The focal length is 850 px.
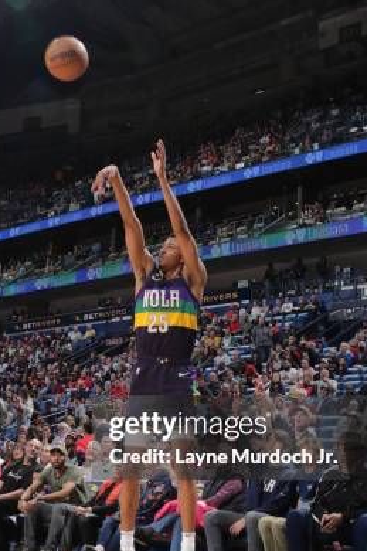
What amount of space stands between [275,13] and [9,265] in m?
14.0

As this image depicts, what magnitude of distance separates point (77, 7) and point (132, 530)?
27.3 meters

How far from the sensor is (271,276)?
81.0ft

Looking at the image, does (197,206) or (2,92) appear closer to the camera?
(197,206)

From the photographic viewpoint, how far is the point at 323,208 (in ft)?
80.5

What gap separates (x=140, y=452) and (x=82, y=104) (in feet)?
101

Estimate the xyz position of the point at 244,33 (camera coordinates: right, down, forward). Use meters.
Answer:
(2.11, -8.43, 29.82)

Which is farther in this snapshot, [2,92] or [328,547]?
[2,92]

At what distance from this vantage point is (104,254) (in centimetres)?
2975

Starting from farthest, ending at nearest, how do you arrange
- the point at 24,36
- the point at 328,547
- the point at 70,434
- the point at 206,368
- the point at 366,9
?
the point at 24,36 > the point at 366,9 > the point at 206,368 > the point at 70,434 > the point at 328,547

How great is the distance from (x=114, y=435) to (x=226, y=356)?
33.9 ft

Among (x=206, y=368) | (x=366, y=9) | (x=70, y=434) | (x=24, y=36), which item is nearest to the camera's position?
(x=70, y=434)

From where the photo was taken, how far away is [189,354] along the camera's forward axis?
553 centimetres

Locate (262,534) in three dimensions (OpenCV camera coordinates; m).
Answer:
(0.63, 2.06, 6.73)

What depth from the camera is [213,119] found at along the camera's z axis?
30715 mm

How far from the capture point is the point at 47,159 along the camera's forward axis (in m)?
35.3

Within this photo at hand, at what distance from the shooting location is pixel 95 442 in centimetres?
977

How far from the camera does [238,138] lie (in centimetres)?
2779

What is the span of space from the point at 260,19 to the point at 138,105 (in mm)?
6271

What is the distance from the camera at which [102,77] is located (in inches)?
1343

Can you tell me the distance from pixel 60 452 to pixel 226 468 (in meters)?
1.86

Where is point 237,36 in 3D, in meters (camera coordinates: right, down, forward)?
(1.89, -8.41, 30.09)
